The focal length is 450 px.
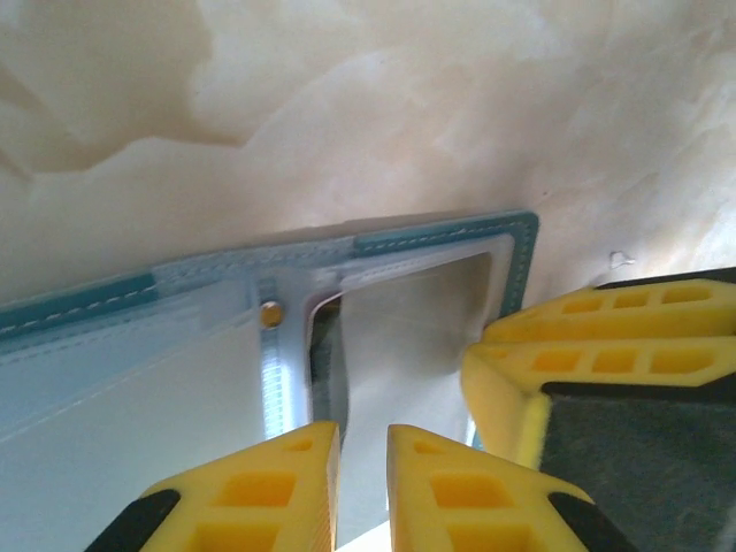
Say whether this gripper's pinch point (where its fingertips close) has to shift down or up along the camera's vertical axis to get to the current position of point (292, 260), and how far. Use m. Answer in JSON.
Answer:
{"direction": "up", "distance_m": 0.038}

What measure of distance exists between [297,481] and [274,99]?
2.58 inches

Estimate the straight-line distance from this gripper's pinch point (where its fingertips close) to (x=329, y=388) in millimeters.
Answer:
14

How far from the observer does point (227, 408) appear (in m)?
0.10

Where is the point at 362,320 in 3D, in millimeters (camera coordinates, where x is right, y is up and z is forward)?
(1, -9, 99)

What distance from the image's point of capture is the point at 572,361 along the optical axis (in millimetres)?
100

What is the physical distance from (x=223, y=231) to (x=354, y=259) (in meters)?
0.03

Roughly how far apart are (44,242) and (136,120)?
26 mm

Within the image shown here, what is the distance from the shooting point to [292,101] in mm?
85

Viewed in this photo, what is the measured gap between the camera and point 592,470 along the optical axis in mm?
85

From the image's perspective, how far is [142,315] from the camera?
0.284 feet

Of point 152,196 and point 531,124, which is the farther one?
point 531,124

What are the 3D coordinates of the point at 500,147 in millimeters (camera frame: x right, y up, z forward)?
(35, 33, 112)

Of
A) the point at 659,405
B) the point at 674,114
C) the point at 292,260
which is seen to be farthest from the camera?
the point at 674,114

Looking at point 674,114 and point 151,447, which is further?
point 674,114

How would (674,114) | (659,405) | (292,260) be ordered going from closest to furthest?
(659,405), (292,260), (674,114)

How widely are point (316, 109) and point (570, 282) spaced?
10.7 cm

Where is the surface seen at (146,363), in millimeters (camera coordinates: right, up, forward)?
(-43, -17, 90)

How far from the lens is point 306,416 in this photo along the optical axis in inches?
4.22

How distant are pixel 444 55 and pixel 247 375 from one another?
0.267 ft

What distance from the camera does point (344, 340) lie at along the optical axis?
0.10 meters

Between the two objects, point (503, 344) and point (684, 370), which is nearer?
point (684, 370)

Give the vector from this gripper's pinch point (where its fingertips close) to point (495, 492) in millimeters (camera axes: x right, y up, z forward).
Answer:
(20, 2, -25)

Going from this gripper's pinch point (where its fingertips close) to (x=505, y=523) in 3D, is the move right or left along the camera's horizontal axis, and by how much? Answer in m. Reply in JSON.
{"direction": "right", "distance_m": 0.018}

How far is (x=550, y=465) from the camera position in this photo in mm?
90

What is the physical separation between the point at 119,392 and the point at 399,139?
0.08 metres

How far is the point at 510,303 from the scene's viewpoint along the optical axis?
13.5 centimetres
